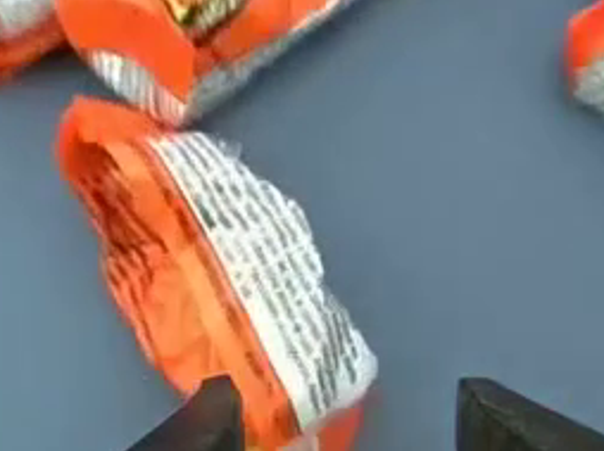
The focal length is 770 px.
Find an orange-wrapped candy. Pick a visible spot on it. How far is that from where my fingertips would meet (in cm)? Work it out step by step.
Where the fingertips would meet: at (345, 427), depth ≈ 11.0 cm
Orange-wrapped candy: at (219, 309), depth ≈ 12.6 cm
Ahead = object depth − fingertip depth = 12.6 − 11.0 = 1.6 cm
Right of the fingertips ≈ -1.9 cm
Down from the fingertips ≈ -1.6 cm
Total distance = √(ahead² + right² + down²) = √(1.6² + (-1.9)² + (-1.6)²) = 3.0 cm
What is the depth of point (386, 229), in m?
0.150
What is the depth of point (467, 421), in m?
0.100
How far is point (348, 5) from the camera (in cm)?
16.9
